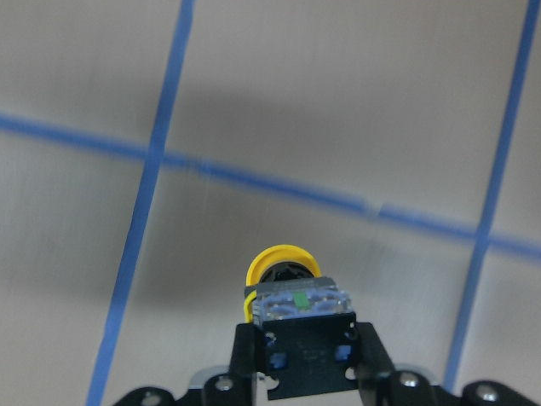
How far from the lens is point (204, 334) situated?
10.52 inches

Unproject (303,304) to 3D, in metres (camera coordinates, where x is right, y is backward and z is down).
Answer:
(0.012, -0.143, 0.037)

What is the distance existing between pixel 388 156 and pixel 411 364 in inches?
5.87

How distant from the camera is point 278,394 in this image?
0.14 meters

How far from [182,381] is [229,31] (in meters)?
0.24

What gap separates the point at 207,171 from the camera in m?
0.27

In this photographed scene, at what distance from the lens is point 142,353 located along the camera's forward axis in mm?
263

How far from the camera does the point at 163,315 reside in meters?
0.27

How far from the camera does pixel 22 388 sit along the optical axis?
0.840 feet

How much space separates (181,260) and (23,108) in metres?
0.14

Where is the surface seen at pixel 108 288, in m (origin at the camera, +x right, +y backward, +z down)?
(-0.107, -0.262, 0.057)

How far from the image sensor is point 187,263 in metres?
0.27

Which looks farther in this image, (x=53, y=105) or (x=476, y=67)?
(x=476, y=67)

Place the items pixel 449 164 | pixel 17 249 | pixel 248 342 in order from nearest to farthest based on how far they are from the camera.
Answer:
pixel 248 342 < pixel 17 249 < pixel 449 164

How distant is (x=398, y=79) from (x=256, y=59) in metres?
0.10

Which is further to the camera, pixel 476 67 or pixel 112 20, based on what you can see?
pixel 476 67

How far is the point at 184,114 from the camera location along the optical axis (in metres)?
0.27

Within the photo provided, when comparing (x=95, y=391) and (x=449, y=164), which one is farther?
(x=449, y=164)

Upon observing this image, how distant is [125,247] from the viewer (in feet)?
0.86

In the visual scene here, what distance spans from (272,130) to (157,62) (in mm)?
89

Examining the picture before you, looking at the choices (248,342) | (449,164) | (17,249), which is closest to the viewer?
(248,342)

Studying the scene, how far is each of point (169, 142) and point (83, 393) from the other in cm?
17.5

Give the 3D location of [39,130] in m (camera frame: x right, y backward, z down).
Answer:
(-0.151, -0.259, -0.047)
